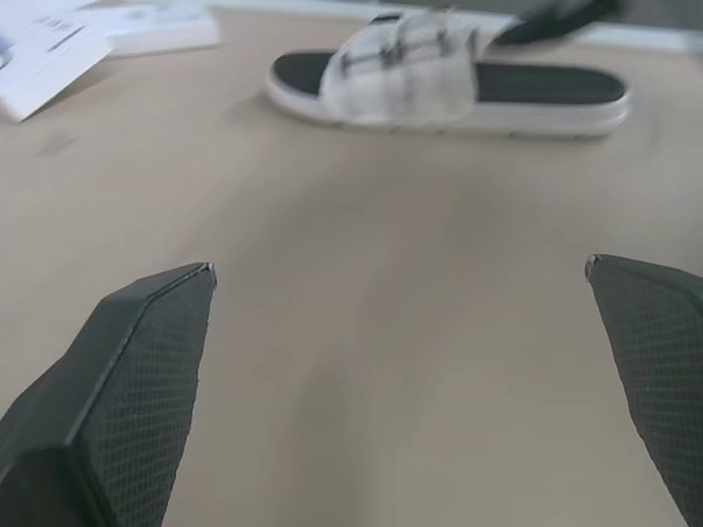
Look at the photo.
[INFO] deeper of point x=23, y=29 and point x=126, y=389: Point x=23, y=29
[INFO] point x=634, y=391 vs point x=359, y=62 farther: Point x=359, y=62
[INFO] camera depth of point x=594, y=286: 0.101 meters
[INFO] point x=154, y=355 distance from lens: 0.073 meters
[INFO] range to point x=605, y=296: 0.097 meters
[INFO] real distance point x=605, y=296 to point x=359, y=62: 0.312 meters
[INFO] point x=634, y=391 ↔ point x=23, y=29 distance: 0.523 meters
